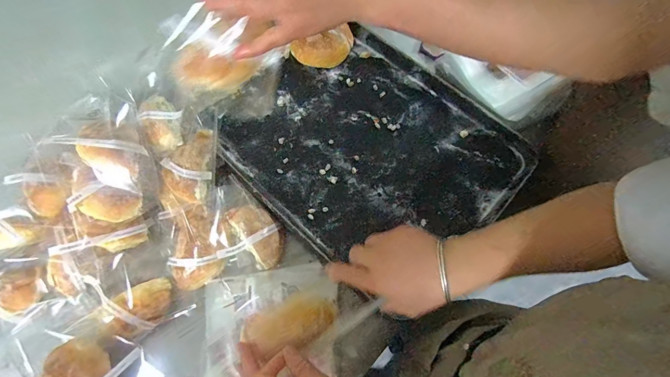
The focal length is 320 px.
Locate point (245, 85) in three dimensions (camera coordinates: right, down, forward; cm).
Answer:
(-17.8, -20.5, 64.7)

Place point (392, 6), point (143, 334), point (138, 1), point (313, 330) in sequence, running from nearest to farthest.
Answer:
point (392, 6)
point (313, 330)
point (143, 334)
point (138, 1)

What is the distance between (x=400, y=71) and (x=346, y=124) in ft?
0.539

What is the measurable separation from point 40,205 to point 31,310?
17.1cm

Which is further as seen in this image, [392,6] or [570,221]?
[570,221]

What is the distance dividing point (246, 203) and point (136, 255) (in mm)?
193

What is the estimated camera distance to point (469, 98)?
0.609 meters

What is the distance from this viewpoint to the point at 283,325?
348mm

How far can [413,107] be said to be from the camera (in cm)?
63.0

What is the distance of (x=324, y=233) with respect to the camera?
54.0 centimetres

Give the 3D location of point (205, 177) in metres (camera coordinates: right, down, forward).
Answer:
(-0.204, -0.018, 0.512)

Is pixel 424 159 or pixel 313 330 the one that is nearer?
pixel 313 330

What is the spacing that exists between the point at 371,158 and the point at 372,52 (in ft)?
0.774

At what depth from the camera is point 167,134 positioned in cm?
49.9

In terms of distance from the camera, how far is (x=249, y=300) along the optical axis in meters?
0.490

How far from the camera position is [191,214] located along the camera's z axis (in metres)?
0.536

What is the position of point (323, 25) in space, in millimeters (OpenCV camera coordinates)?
(-11, -152, 303)

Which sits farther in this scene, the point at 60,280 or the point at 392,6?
the point at 60,280

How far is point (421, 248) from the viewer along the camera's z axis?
1.036 ft

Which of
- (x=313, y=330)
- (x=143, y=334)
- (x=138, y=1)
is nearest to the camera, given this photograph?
(x=313, y=330)

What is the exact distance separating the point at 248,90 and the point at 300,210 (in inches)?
10.73

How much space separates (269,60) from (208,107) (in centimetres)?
15.9

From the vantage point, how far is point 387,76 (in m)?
0.657
